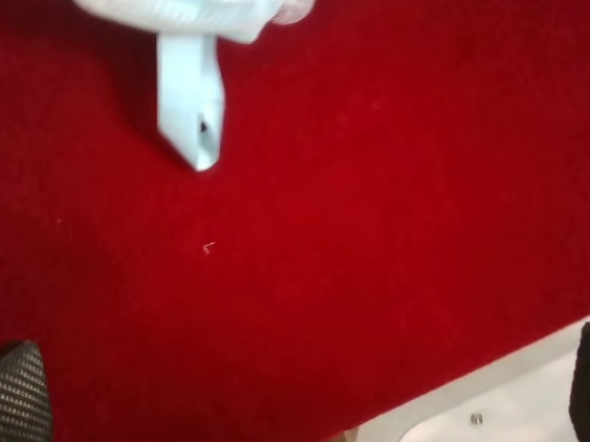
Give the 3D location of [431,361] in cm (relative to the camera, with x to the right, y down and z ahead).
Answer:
(6.6, 6.8, 30.9)

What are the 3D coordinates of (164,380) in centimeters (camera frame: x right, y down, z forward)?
(-6.0, 7.4, 29.4)

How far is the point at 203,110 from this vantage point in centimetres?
26.1

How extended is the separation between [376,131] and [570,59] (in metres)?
0.10

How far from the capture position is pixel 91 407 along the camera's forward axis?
29.1 centimetres

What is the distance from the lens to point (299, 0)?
0.781 ft

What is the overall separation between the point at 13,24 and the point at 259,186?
123mm

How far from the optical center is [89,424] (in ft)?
0.96

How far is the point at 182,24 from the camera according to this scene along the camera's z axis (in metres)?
0.22

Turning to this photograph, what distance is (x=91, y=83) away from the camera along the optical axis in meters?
0.28

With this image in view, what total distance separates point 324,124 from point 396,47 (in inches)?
1.85

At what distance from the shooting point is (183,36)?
0.762 ft

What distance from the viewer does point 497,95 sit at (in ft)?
0.98

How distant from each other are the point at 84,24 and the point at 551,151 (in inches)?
8.59

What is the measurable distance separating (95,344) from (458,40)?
21.4cm

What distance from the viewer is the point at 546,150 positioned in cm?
30.4

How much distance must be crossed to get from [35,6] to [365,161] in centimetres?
15.6

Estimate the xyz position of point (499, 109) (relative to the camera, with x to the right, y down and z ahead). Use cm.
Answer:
(9.5, -5.2, 29.9)
